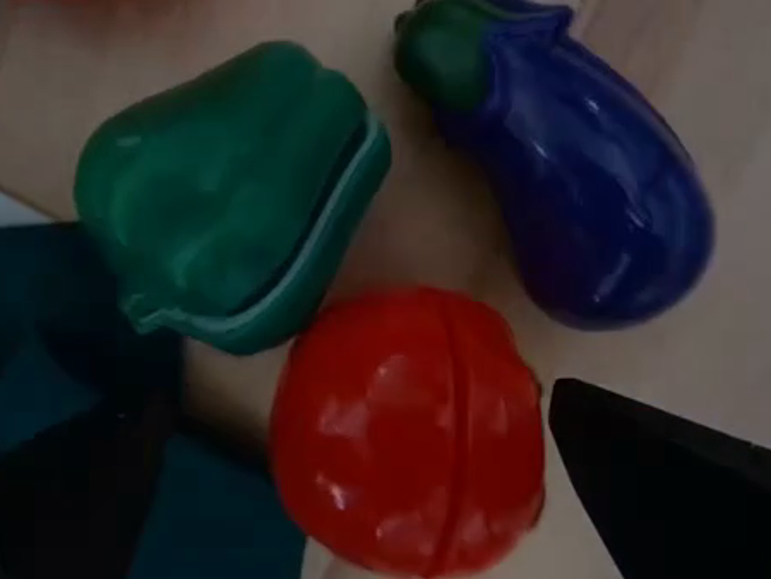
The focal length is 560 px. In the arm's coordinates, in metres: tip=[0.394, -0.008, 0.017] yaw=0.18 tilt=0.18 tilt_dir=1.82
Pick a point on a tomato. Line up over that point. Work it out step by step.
Tomato: pixel (412, 427)
Spot straight below the gripper: (363, 410)
Offset right in the picture ≈ 0.006 m
Offset up in the picture ≈ 0.005 m (measured parallel to the ground, though from here the point appears below the landing spot)
Picture right, in the arm's axes = (cos(yaw), sin(yaw)) = (cos(0.18), sin(0.18)) = (0.984, 0.179)
Picture up, in the arm's axes = (-sin(yaw), cos(yaw)) = (-0.179, 0.984)
Move = offset right * picture right + offset up * picture up = 0.006 * (0.984, 0.179) + 0.005 * (-0.179, 0.984) = (0.005, 0.006) m
New position = tip + move = (0.394, -0.008) + (0.005, 0.006) = (0.399, -0.002) m
Length of the move = sqrt(0.005^2 + 0.006^2) = 0.008 m
Lined up to begin with (within 0.02 m)? 0.008 < 0.02, so yes
